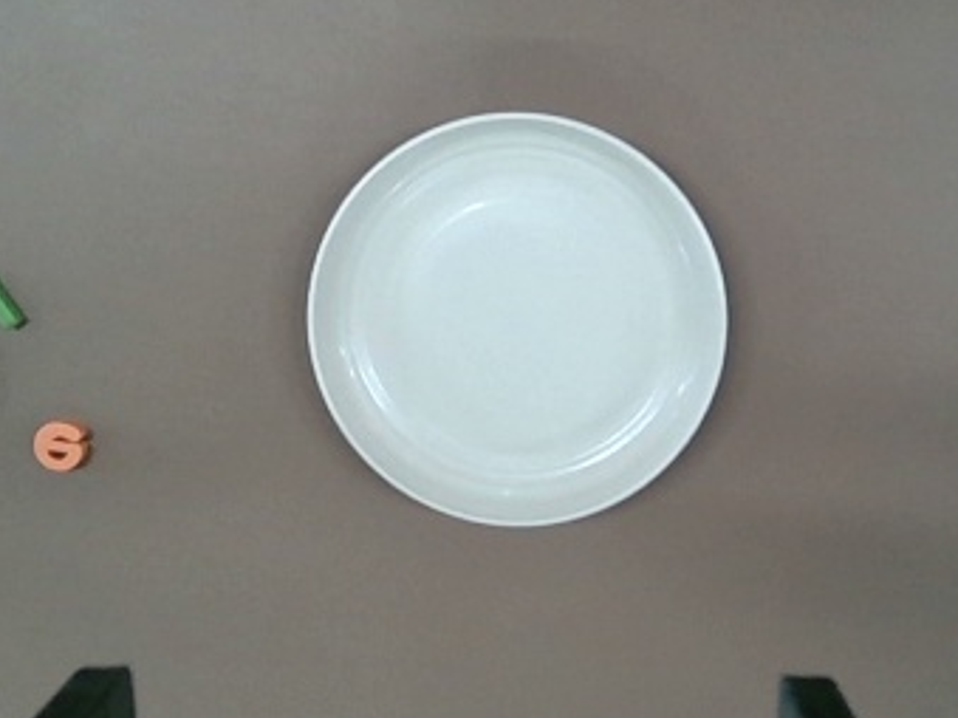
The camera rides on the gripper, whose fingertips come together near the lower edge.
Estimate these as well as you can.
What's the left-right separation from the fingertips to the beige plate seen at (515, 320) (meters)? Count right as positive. 0.003
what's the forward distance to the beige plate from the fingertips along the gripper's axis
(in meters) 0.376
